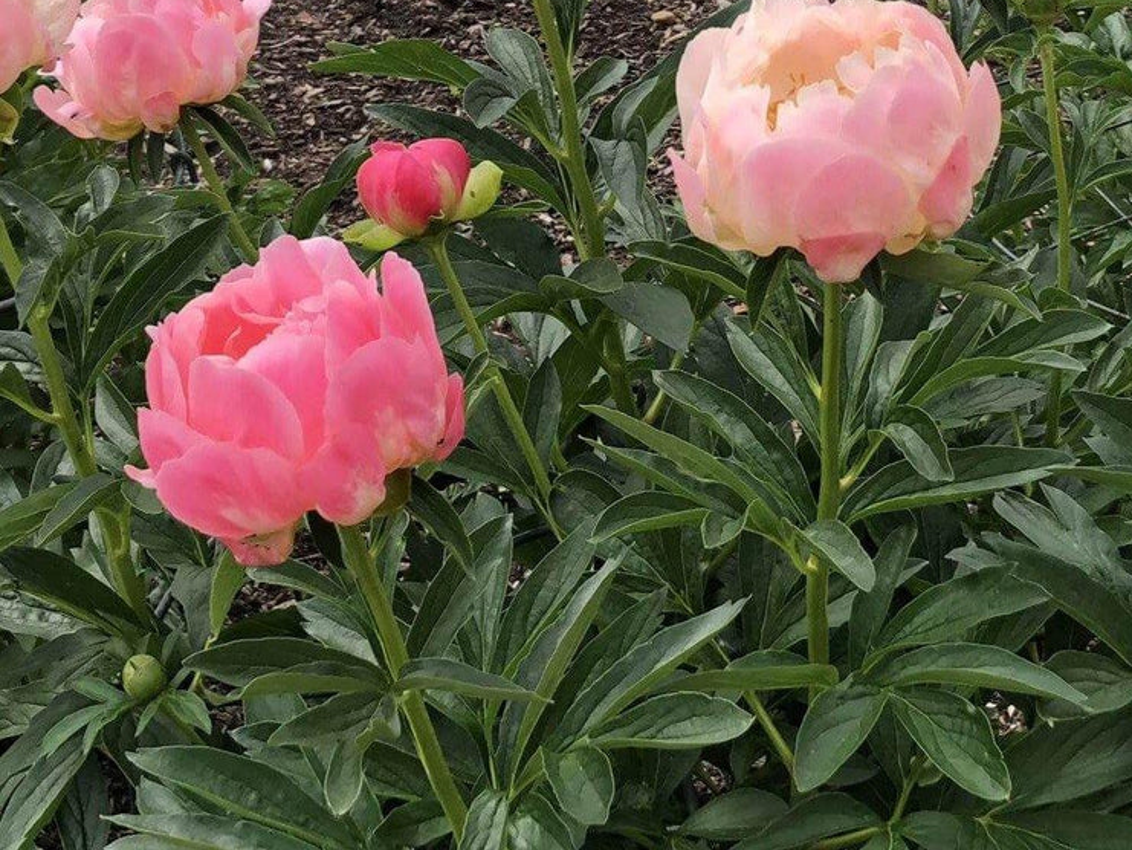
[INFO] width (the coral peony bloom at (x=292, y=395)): 12.4 cm
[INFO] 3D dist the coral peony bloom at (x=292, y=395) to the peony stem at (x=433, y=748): 16.4 cm
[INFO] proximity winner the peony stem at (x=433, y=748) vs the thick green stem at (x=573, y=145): the peony stem
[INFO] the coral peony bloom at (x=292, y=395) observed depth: 95.8 cm
